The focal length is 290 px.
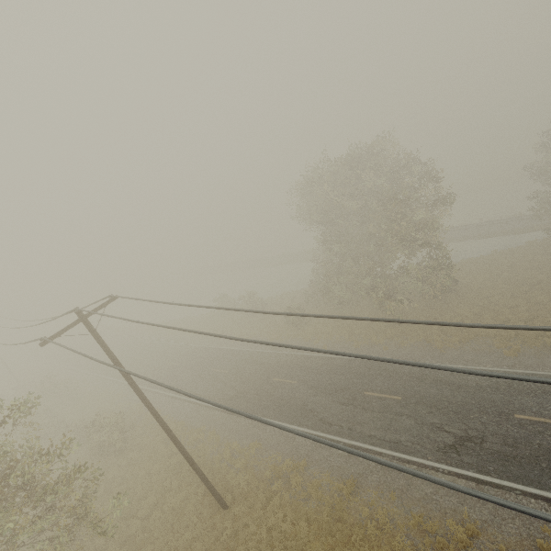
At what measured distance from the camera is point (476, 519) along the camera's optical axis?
11363 millimetres

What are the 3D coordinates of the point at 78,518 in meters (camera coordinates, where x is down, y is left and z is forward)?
(9.17, 7.44, 10.87)

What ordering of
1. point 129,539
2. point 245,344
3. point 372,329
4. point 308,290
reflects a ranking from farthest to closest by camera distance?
point 308,290, point 245,344, point 372,329, point 129,539

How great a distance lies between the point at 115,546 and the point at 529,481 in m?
19.1

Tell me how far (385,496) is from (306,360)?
1187 centimetres

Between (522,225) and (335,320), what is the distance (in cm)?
2778

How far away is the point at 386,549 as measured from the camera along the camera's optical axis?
11.4 metres

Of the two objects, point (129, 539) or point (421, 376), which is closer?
point (129, 539)

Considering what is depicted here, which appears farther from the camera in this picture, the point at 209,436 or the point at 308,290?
the point at 308,290

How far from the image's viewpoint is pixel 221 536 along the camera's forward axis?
534 inches

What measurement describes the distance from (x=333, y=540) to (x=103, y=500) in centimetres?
1434

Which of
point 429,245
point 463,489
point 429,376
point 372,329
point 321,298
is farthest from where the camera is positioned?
point 321,298

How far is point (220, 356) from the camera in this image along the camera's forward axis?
29.6m

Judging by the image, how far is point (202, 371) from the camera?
27.9 meters

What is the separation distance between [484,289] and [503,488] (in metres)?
18.8

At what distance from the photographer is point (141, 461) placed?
19921 mm

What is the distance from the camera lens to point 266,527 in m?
13.4

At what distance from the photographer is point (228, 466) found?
17076 millimetres

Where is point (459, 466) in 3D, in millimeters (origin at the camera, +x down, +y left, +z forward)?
(8475, -8113, 13128)

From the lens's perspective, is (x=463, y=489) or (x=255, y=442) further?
(x=255, y=442)
